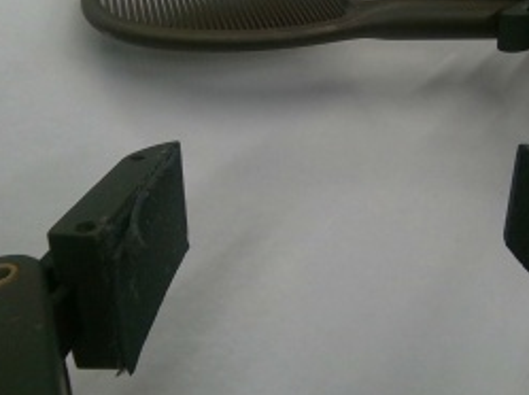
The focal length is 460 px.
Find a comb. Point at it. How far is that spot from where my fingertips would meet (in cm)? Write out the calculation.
Where the fingertips would meet: pixel (340, 174), depth: about 11.2 cm
Comb: pixel (168, 11), depth: about 19.2 cm
Ahead = object depth - fingertip depth = 19.2 - 11.2 = 8.0 cm
Right of the fingertips: about -6.4 cm
Down from the fingertips: about -6.6 cm
Total distance = sqrt(ahead^2 + right^2 + down^2) = sqrt(8.0^2 + (-6.4)^2 + (-6.6)^2) = 12.2 cm
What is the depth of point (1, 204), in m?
0.135
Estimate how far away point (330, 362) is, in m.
0.151
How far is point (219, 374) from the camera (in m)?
0.136
